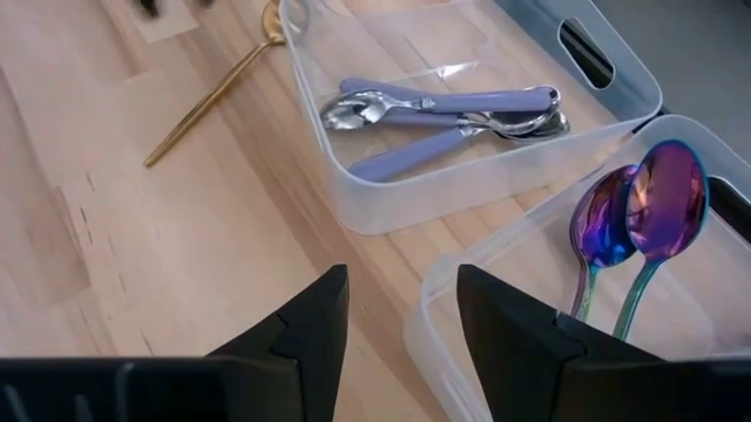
What is the depth gap between the gripper fingertips and the gold spoon, along the approach direction only?
Approximately 234 millimetres.

lateral/vertical alignment correction for the gold spoon
Approximately 95 millimetres left and 91 millimetres up.

For the teal handle located at (650, 267), what's the left/right correction for the gripper?
It's 143 millimetres right.

Would the hand remain short of the teal handle located at (650, 267) following a 71 millimetres forward move along its axis?
Yes

